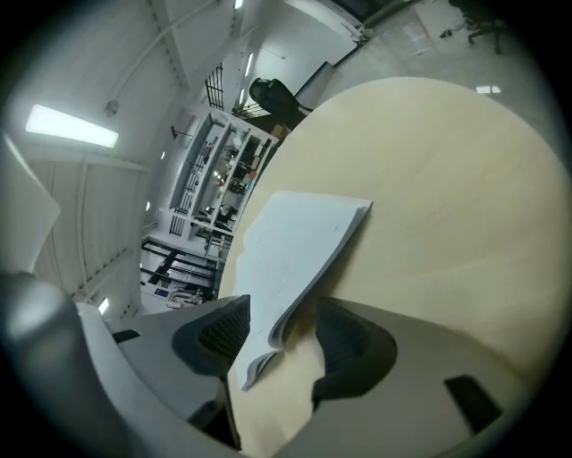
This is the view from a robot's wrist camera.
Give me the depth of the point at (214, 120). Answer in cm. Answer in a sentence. The point at (214, 120) lies at roughly 212.3 centimeters from the camera.
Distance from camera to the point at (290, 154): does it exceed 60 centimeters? no
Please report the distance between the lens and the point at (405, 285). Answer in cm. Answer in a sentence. In this image, the depth of the point at (405, 285) is roughly 7.4 centimeters.
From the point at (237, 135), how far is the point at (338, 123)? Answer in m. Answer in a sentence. The segment joining the point at (237, 135) and the point at (338, 123) has a length of 2.588 meters.
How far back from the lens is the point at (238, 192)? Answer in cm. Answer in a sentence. From the lens, the point at (238, 192) is about 322.7 centimeters away.
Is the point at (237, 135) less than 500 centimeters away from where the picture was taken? yes
